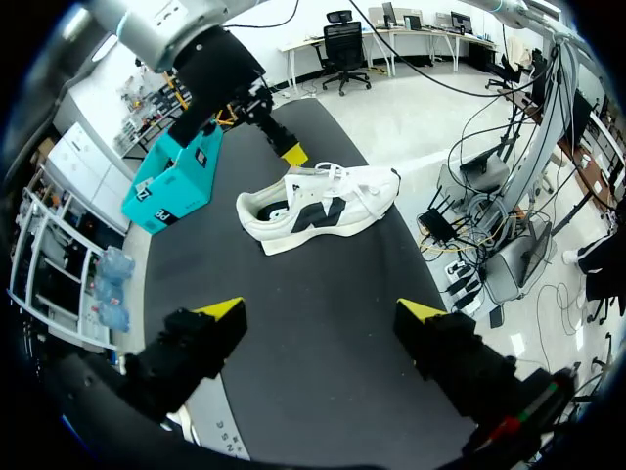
Question: Tell me the distance from the viewpoint to the sneaker located at (323, 200).
A) 85.5 cm
B) 52.3 cm
C) 32.0 cm
D) 19.6 cm
Answer: C

Question: If I'm looking through this camera, how far away is the point at (446, 152)?
A) 68.1 cm
B) 95.4 cm
C) 133.6 cm
D) 48.6 cm
Answer: C

Question: Does the point at (345, 386) or the point at (426, 221) sit farther from the camera?
A) the point at (345, 386)
B) the point at (426, 221)
Answer: B

